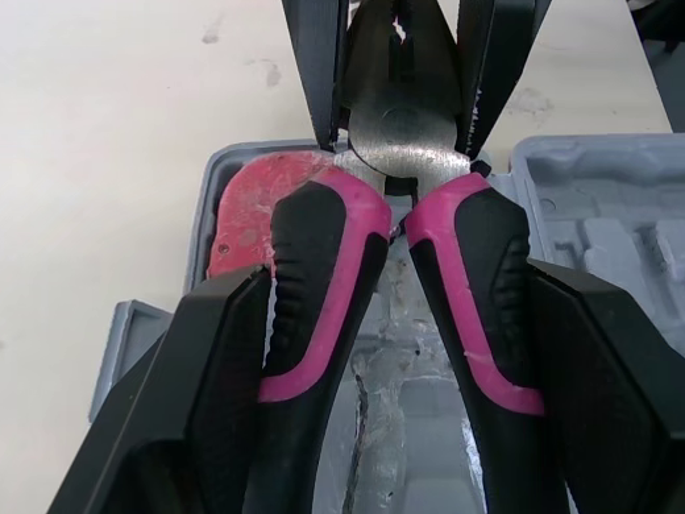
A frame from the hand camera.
Pixel x=436, y=372 is at a depth of 0.18 metres.
Pixel x=411, y=44 is at a depth of 0.11 metres.
Pixel x=171, y=339 is at a depth of 0.07 metres.
Pixel x=275, y=73 is at a depth of 0.27 metres.
Pixel x=441, y=19 is at a depth of 0.11 metres.
Pixel x=294, y=40 is at a depth of 0.10 metres.
Pixel x=365, y=476 lies at roughly 0.16 metres from the camera.
